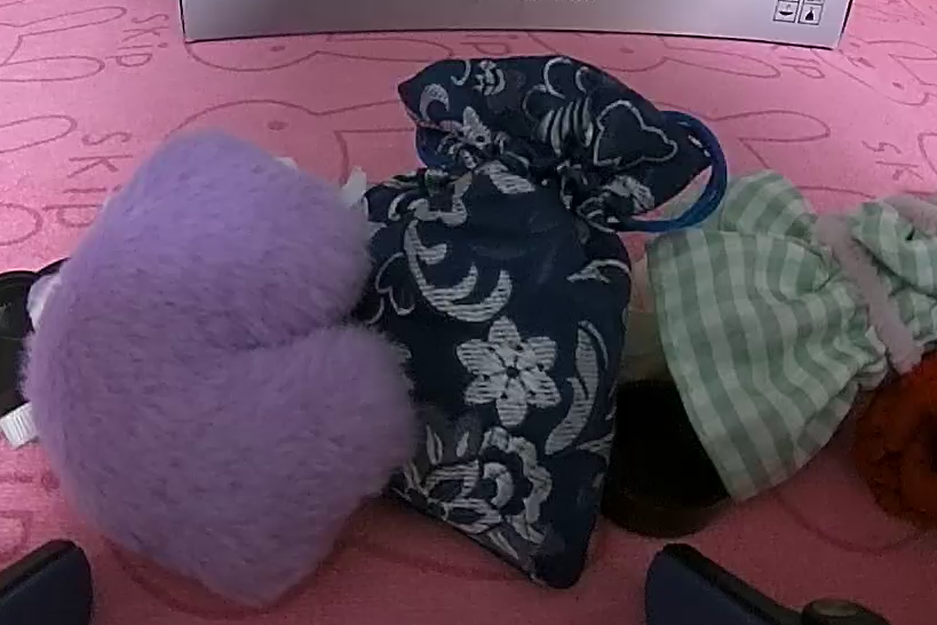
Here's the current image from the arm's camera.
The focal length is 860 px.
> Camera distance of the navy floral drawstring pouch?
I'd say 5.9 inches.
> Would you mind estimating how wide the purple plush heart is?
Approximately 2.7 inches.
